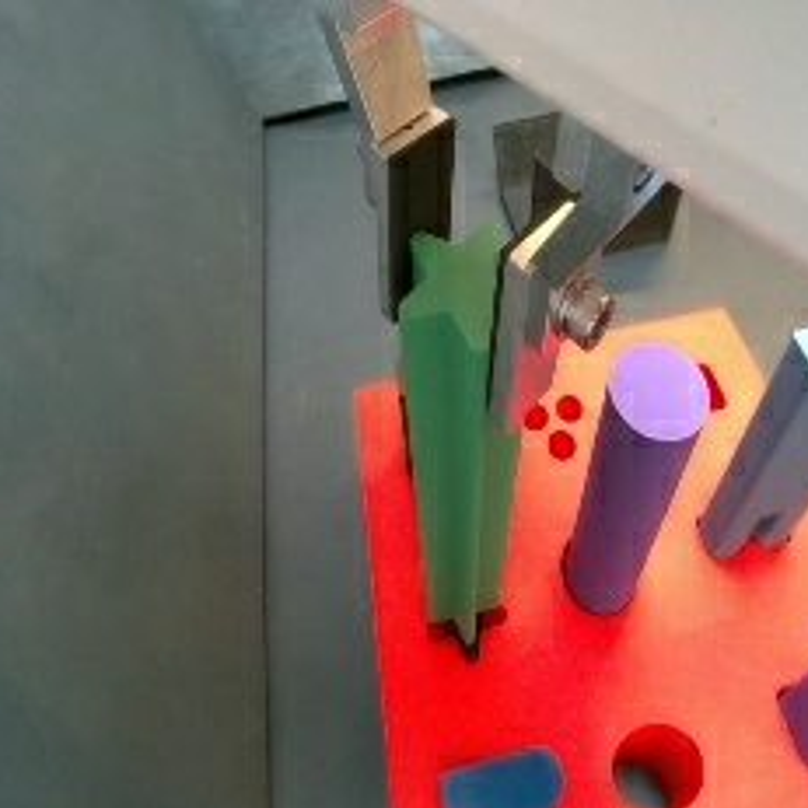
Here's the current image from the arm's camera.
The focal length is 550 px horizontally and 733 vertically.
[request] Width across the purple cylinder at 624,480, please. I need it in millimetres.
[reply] 30 millimetres
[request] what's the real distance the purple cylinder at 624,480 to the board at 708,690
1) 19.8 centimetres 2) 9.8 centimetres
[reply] 2
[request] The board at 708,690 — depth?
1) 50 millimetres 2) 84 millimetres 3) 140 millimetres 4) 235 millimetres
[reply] 4
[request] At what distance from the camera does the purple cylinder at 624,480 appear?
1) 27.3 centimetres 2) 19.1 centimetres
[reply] 2
